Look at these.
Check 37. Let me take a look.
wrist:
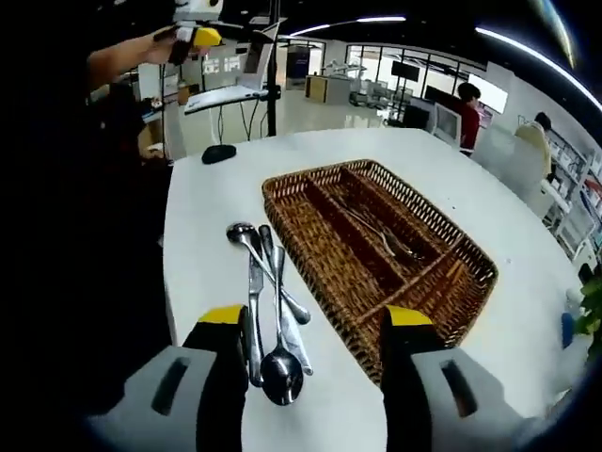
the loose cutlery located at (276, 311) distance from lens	21.3cm
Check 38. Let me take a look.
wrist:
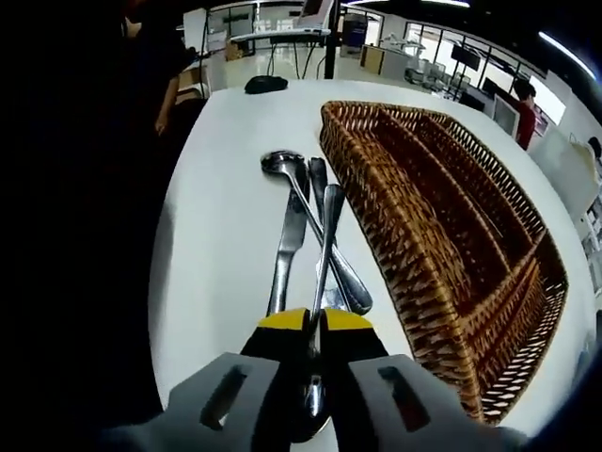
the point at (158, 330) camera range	10.0cm
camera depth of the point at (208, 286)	12.6cm
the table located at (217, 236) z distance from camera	15.2cm
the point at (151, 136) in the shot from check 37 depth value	129.7cm
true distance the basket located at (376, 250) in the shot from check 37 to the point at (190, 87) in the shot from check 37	659.6cm
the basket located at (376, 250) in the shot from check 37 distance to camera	23.9cm
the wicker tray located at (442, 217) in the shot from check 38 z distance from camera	16.7cm
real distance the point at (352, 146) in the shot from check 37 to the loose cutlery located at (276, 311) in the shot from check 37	53.2cm
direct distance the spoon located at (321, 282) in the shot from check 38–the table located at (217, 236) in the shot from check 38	9.3cm
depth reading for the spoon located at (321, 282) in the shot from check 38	13.6cm
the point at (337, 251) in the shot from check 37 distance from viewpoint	28.5cm
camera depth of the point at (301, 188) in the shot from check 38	18.8cm
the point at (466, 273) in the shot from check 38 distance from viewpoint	13.7cm
